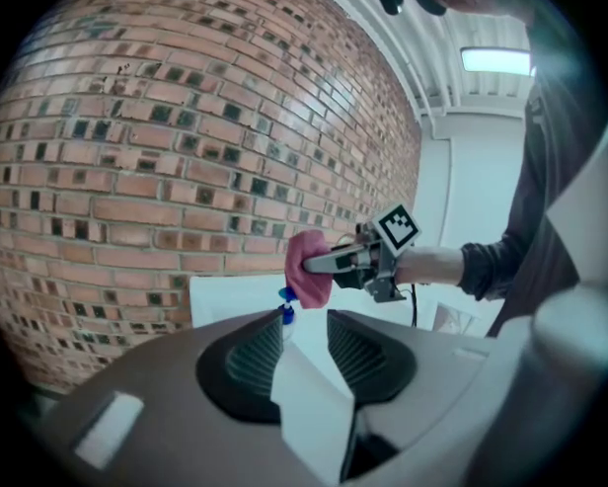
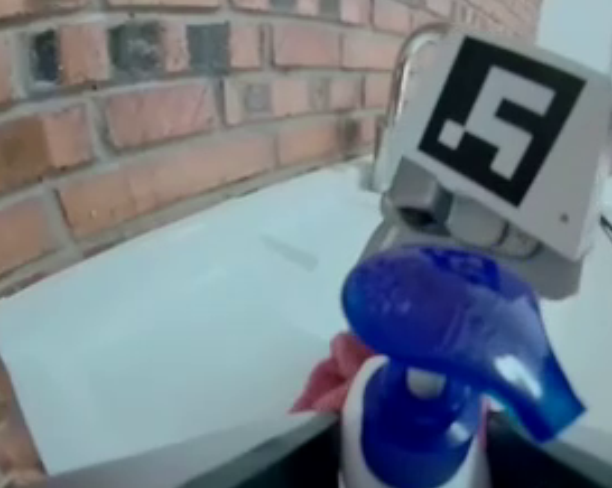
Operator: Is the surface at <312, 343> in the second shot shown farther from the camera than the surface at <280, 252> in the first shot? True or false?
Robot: false
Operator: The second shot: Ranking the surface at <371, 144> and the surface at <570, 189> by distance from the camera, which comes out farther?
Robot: the surface at <371, 144>
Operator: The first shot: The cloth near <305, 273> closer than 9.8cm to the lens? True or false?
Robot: false
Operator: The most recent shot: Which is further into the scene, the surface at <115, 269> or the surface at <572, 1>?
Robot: the surface at <572, 1>
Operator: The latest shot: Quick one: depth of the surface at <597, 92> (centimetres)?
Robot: 7.3cm
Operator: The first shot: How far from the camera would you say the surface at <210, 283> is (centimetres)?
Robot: 38.4cm
